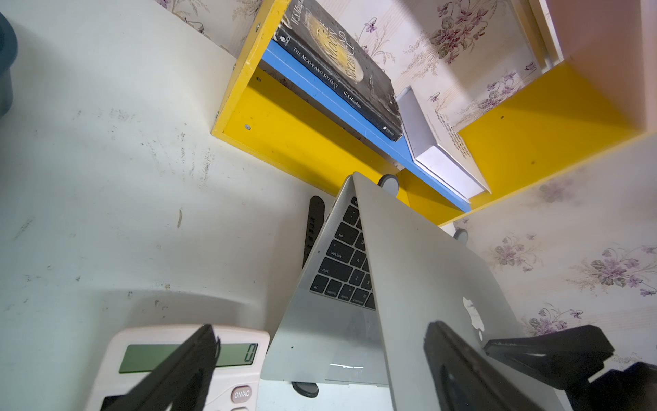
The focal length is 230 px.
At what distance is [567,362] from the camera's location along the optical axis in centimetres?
17.3

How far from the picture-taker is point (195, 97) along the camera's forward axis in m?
0.339

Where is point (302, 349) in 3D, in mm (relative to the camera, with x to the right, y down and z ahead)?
(-23, 143, 239)

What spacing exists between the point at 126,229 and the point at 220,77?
279 millimetres

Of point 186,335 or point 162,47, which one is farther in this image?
point 162,47

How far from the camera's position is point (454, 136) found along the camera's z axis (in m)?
0.506

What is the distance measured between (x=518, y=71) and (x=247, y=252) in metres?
0.692

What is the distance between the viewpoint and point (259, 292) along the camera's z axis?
0.275m

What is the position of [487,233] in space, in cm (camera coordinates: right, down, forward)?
(58.7, 10.3, 82.7)

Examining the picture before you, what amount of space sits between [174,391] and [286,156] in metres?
0.348

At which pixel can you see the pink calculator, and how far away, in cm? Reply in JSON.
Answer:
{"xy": [142, 357], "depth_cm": 16.6}

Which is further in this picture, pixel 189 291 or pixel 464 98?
pixel 464 98

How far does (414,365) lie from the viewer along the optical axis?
0.134m

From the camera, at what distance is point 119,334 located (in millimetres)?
165

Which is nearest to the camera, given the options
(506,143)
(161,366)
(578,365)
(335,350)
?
(161,366)

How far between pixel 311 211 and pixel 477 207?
0.365 metres

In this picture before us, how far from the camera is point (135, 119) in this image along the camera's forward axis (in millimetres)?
270

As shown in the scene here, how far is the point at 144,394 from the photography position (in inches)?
2.40

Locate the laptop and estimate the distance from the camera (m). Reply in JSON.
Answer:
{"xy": [341, 249], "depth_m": 0.221}
